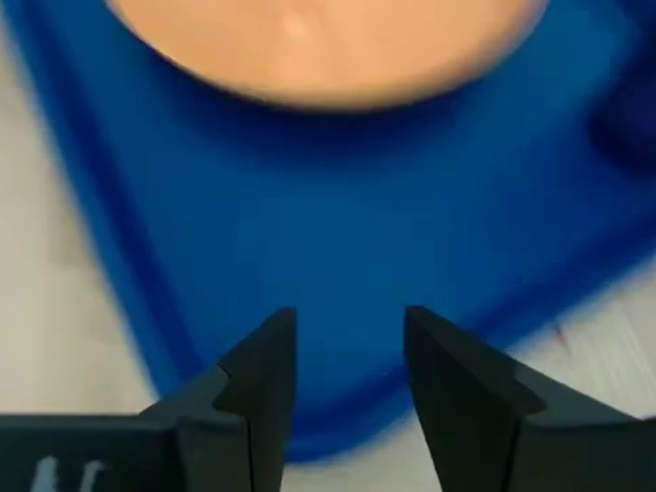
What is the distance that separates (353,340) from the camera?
0.650 ft

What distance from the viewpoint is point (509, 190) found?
0.23 meters

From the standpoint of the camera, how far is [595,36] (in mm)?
263

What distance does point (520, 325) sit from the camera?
0.20m

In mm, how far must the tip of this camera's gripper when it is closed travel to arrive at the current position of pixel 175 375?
106

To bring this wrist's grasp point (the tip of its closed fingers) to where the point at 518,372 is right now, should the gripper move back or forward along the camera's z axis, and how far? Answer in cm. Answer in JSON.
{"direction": "back", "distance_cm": 3.8}

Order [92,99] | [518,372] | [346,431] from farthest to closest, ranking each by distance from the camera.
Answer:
[92,99] > [346,431] > [518,372]

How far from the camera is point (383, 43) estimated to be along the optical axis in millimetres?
247

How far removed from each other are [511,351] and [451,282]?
0.129 ft

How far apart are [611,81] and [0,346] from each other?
0.34 metres

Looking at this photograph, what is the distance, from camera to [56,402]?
0.616 ft

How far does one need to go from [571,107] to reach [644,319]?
0.12 m

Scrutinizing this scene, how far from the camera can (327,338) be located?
199 mm

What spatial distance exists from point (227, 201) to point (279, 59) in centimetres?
8.5

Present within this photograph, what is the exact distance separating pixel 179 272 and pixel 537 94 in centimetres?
21.3

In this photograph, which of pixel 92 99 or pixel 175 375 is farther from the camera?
pixel 92 99

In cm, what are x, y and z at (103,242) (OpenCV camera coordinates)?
(-10.5, -0.2, 20.2)

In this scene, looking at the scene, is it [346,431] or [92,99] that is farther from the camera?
[92,99]

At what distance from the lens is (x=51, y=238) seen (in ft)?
0.71

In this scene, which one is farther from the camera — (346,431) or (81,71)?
(81,71)

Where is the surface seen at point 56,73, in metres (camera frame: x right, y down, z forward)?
(-0.149, -0.095, 0.234)

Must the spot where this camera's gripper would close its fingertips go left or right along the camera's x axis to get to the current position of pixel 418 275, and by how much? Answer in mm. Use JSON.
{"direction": "right", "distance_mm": 37}

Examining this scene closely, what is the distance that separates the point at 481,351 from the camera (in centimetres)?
7.9

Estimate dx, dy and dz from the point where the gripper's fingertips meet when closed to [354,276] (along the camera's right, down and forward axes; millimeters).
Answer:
(7, -5, 100)

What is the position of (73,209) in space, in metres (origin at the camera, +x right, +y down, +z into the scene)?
(-0.132, -0.019, 0.222)

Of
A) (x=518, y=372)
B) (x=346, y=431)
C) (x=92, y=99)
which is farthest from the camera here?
(x=92, y=99)

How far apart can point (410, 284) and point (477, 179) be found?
0.219 feet
